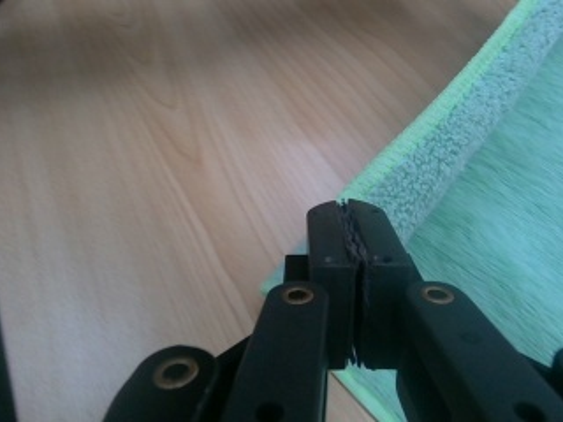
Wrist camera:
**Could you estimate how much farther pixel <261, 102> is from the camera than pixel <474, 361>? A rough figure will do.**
0.16 m

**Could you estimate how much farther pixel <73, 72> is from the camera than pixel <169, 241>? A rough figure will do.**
0.06 m

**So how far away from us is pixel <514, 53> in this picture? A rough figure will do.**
0.17 m

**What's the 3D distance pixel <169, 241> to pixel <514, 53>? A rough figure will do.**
0.18 m

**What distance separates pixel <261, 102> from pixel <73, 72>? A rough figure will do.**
0.11 m

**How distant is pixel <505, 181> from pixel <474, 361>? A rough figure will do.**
0.15 m

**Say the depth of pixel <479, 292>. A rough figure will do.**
0.15 m

